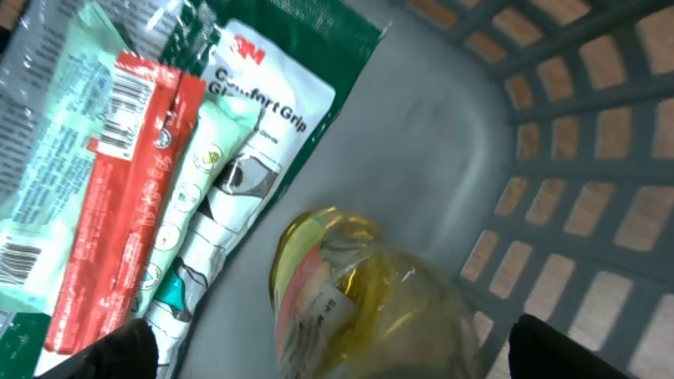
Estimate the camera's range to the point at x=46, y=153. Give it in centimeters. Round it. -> 15
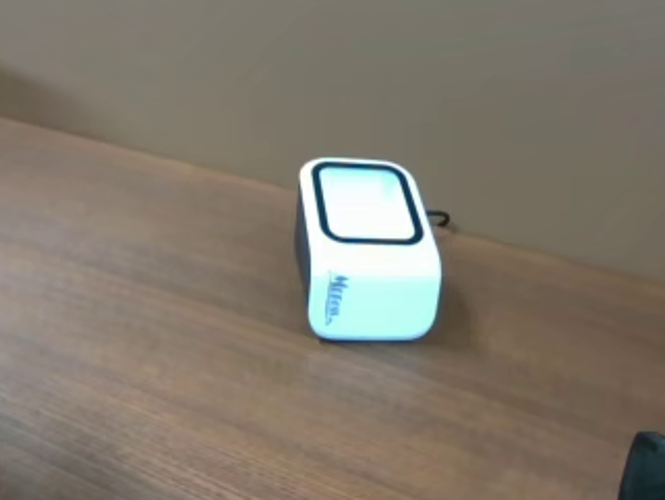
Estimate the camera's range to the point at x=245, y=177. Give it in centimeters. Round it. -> 70
